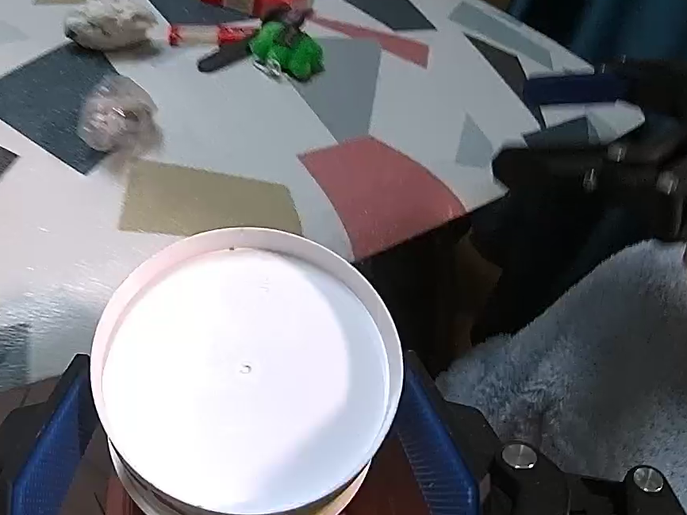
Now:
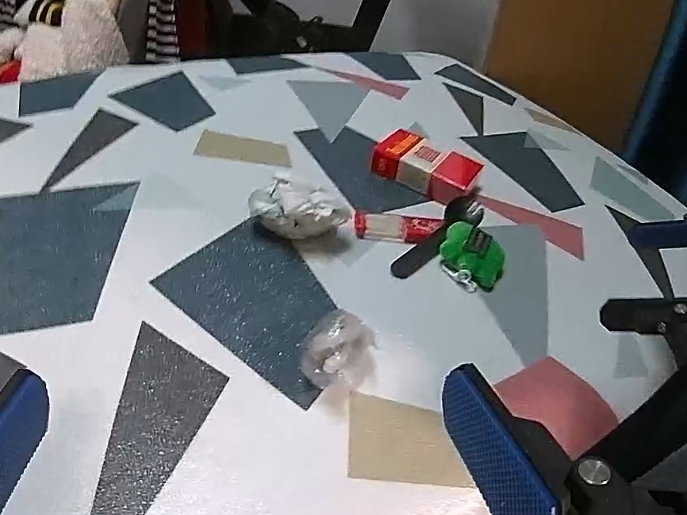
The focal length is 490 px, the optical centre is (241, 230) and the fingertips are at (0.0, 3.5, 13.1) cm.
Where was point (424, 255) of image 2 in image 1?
[234, 54]
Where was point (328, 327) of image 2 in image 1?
[97, 91]
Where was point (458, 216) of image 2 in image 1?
[274, 20]
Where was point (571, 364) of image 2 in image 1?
[398, 146]
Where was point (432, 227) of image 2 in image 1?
[247, 33]
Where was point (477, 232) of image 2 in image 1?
[292, 31]
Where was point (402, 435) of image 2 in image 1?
[182, 193]
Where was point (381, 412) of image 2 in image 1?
[163, 174]
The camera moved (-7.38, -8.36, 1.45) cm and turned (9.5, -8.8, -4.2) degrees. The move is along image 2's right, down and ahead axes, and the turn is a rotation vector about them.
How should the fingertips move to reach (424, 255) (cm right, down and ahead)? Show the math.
In image 1: (234, 54)
Lens distortion: too large to triangulate
Depth ≈ 32.4 cm
Right of the camera ≈ 12.7 cm
Down from the camera ≈ 1.8 cm
From the fingertips = (right, down, depth) − fingertips = (12.7, 1.8, 32.4) − (0.0, 3.5, 13.1) = (12.7, -1.7, 19.3) cm
Would the fingertips close on that exact spot? no
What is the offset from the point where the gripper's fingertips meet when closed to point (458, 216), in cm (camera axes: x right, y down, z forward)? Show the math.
In image 1: (274, 20)
Lens distortion: too large to triangulate
Depth ≈ 34.0 cm
Right of the camera ≈ 16.1 cm
Down from the camera ≈ -1.0 cm
From the fingertips = (right, down, depth) − fingertips = (16.1, -1.0, 34.0) − (0.0, 3.5, 13.1) = (16.1, -4.5, 20.9) cm
Would the fingertips close on that exact spot? no
